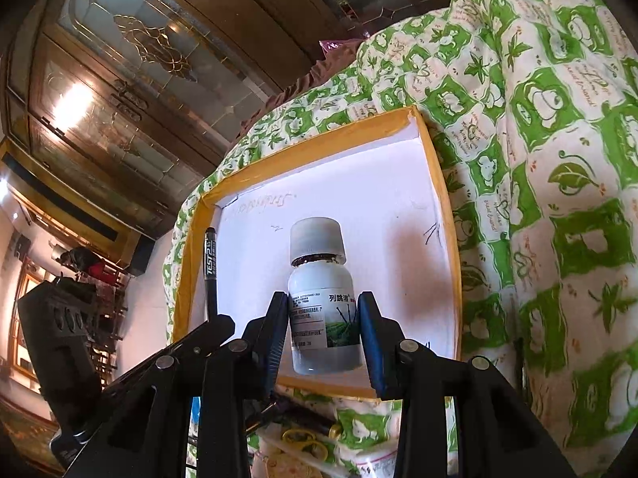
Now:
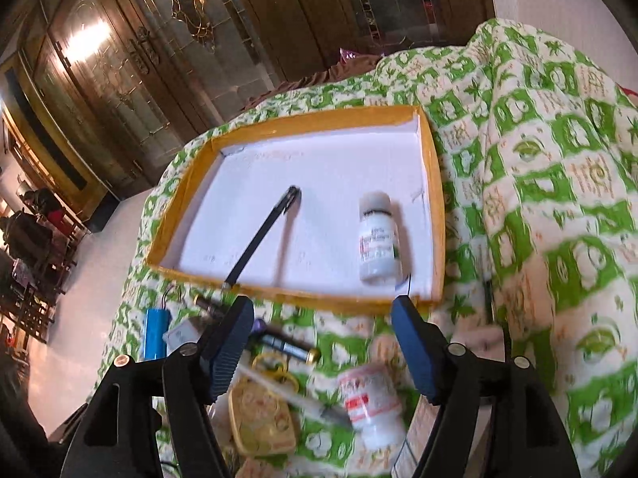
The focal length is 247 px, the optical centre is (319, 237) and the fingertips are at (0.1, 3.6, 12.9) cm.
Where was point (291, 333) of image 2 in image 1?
[313, 408]
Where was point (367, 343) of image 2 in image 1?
[385, 419]
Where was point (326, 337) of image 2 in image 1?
[346, 413]
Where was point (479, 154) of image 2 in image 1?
[501, 161]
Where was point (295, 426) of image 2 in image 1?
out of view
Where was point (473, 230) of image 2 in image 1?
[503, 276]
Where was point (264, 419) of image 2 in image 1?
out of view
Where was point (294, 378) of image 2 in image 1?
[322, 445]
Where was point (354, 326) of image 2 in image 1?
[371, 403]
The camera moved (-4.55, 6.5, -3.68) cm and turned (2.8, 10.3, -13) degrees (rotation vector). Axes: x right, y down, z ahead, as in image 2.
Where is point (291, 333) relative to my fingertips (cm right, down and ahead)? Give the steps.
In image 1: (313, 408)
Lens distortion: too large to triangulate
Estimated depth ≈ 20.0 cm
Right of the camera ≈ -2.4 cm
Down from the camera ≈ 8.2 cm
From the fingertips = (right, down, depth) - fingertips = (-2.4, 8.2, 20.0) - (0.1, 3.6, 12.9) = (-2.5, 4.6, 7.1) cm
Between the fingers? no
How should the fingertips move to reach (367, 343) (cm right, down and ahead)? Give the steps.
In image 1: (385, 419)
Lens distortion: too large to triangulate
Estimated depth ≈ 17.6 cm
Right of the camera ≈ 3.6 cm
Down from the camera ≈ 8.1 cm
From the fingertips = (right, down, depth) - fingertips = (3.6, 8.1, 17.6) - (0.1, 3.6, 12.9) = (3.5, 4.5, 4.7) cm
Between the fingers? no
